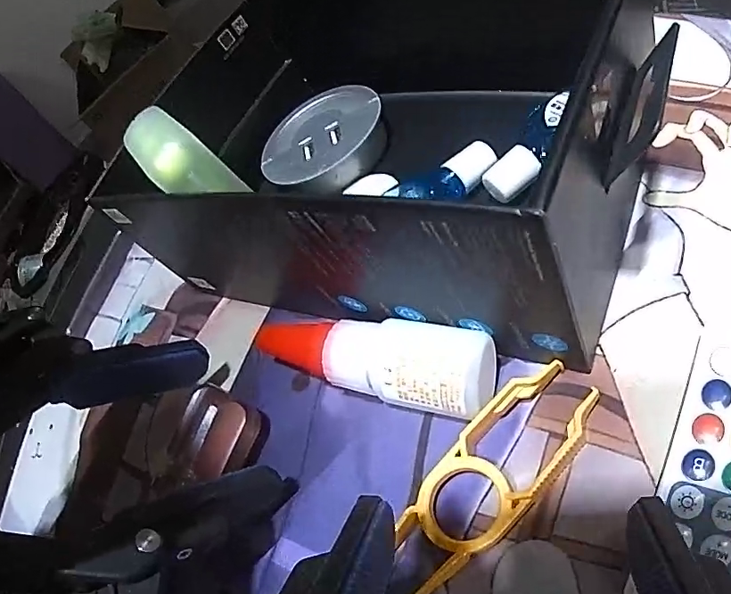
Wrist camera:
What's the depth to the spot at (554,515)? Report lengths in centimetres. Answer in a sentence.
The spot at (554,515) is at a depth of 12.9 centimetres.
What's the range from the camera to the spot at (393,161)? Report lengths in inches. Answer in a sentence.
The spot at (393,161) is at a depth of 8.8 inches.
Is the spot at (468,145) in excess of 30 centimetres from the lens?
no
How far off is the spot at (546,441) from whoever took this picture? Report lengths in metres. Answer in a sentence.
From the lens, the spot at (546,441) is about 0.140 metres away.
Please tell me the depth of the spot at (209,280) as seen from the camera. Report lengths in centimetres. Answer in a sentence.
The distance from the camera to the spot at (209,280) is 21.6 centimetres.
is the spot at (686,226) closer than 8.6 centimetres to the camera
no
